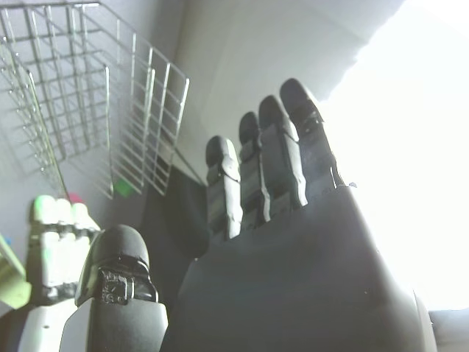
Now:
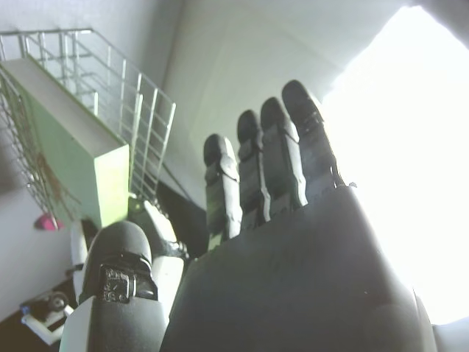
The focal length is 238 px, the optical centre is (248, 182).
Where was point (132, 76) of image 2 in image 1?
[143, 51]
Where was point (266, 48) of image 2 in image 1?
[283, 20]
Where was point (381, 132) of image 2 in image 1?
[407, 112]
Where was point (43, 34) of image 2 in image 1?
[49, 8]
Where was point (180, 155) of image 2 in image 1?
[191, 138]
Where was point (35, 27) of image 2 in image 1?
[41, 0]
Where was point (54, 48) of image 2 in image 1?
[62, 23]
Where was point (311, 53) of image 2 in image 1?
[332, 24]
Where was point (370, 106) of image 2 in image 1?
[396, 83]
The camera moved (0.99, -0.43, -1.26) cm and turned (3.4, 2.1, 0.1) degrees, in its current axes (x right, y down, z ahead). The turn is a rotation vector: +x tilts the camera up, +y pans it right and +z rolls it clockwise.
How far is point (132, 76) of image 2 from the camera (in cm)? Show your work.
Match in image 1: (143, 51)
Lens distortion: small
Without the rotation = (143, 51) rotated by (-3.4, -2.1, -0.1) degrees = (136, 67)
Disparity in y = 67 - 76 = -9 px, too small to triangulate
Depth ≈ 36.6 cm
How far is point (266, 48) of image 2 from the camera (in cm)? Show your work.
Match in image 1: (283, 20)
Lens distortion: small
Without the rotation = (283, 20) rotated by (-3.4, -2.1, -0.1) degrees = (273, 41)
Disparity in x = 273 - 266 = 7 px, too small to triangulate
Depth ≈ 35.9 cm
